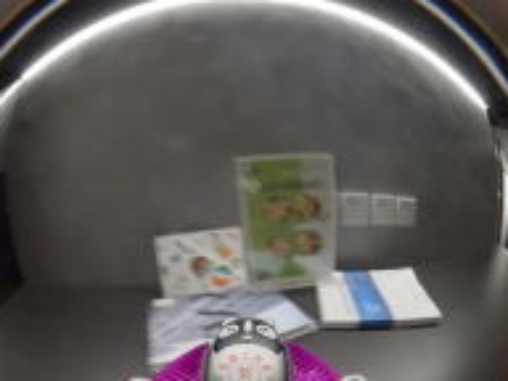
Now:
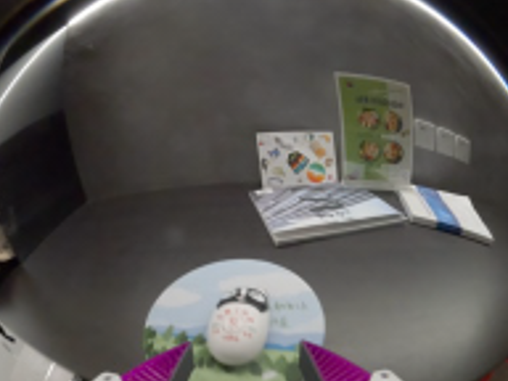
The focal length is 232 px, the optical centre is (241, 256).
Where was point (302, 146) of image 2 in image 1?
[206, 249]
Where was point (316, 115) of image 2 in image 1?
[221, 210]
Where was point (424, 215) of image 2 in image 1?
[342, 317]
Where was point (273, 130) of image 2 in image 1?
[175, 233]
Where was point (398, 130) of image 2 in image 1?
[315, 216]
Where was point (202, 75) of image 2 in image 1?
[109, 169]
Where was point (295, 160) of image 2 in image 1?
[197, 264]
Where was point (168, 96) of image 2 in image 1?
[81, 191]
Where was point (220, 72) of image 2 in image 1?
[126, 166]
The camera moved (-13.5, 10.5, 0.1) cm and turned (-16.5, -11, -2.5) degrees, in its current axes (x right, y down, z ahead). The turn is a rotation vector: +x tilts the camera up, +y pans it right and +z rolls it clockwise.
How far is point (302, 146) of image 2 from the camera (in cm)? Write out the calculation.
In image 1: (206, 249)
Lens distortion: too large to triangulate
Estimated depth ≈ 54.5 cm
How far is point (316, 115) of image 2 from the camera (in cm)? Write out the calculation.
In image 1: (221, 210)
Lens distortion: too large to triangulate
Estimated depth ≈ 51.2 cm
